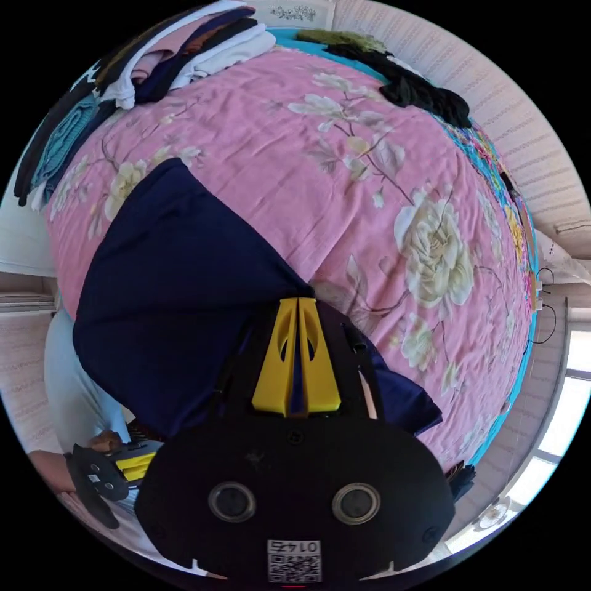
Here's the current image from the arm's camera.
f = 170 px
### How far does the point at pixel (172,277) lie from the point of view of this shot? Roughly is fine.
The point at pixel (172,277) lies at roughly 13 cm from the camera.

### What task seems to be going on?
Folding laundry on a bed.

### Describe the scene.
A black gripper with yellow jaws is over a bed with a pink floral cover, where a dark navy piece of fabric lies. Stacked clothes sit at the far left, with darker and green fabric at the far edge. A second, similar gripper is visible at the lower left, and bright windows are at the right.

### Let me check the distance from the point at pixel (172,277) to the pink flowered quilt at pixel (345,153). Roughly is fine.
The distance of the point at pixel (172,277) from the pink flowered quilt at pixel (345,153) is about 26 cm.

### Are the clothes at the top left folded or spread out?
They are folded and stacked in a pile.

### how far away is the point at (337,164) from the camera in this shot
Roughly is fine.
In this image, the depth of the point at (337,164) is roughly 18 cm.

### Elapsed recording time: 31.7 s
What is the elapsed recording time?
The elapsed recording time is 31.7 s.

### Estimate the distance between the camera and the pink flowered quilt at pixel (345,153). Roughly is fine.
Along the camera's viewing axis, the pink flowered quilt at pixel (345,153) is 18 cm out.

